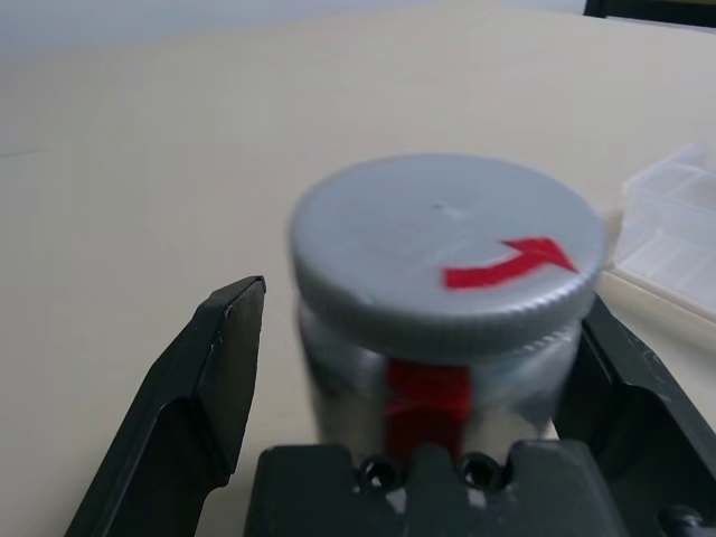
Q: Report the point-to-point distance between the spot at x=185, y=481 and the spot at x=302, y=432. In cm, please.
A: 9.9 cm.
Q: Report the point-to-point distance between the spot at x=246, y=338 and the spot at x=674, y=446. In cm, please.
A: 8.6 cm.
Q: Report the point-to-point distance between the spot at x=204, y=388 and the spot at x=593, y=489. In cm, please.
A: 6.4 cm.
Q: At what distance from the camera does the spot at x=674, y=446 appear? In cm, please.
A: 7.0 cm.
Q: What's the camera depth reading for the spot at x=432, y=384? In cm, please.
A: 6.9 cm.
